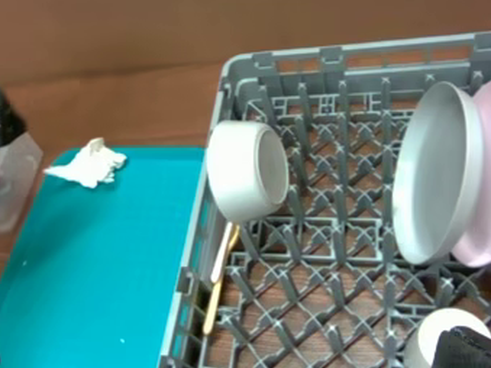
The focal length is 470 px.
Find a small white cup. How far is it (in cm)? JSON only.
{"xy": [245, 155], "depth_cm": 47.5}
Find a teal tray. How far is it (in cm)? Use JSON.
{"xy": [76, 316], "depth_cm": 63.3}
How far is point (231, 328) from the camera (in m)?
0.490
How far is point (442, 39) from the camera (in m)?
0.590
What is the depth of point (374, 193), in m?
0.593
